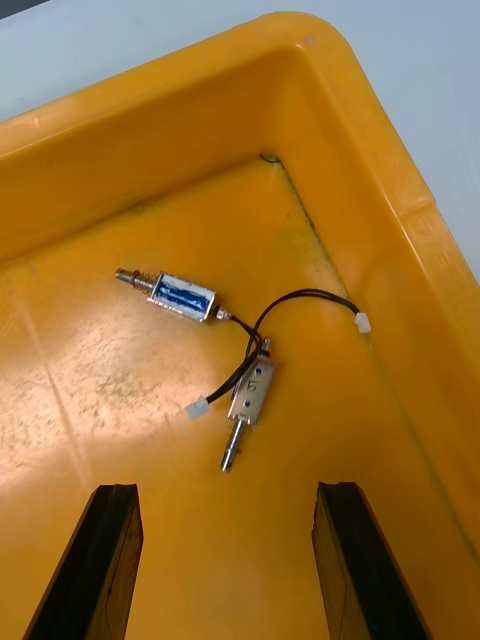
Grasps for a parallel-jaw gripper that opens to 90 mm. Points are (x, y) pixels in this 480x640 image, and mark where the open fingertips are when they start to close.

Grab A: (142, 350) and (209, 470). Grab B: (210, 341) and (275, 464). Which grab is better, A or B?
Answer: B

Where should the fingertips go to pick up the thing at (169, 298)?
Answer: [[182, 365], [306, 380]]

